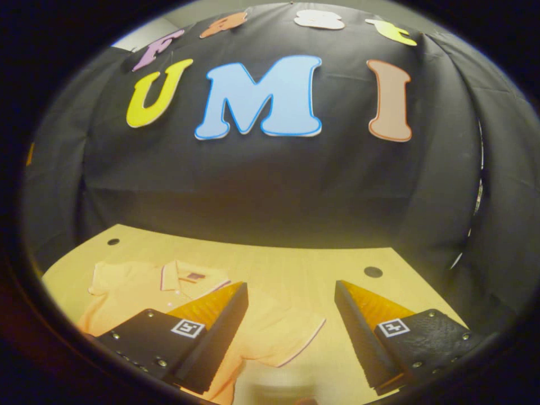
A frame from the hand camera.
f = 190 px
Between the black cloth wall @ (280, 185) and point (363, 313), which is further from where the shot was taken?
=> black cloth wall @ (280, 185)
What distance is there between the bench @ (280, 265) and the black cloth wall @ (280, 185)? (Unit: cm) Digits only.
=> 22.9
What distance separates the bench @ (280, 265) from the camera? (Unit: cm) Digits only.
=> 43.0
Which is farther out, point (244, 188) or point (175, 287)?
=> point (244, 188)
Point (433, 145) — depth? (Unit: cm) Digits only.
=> 33.4
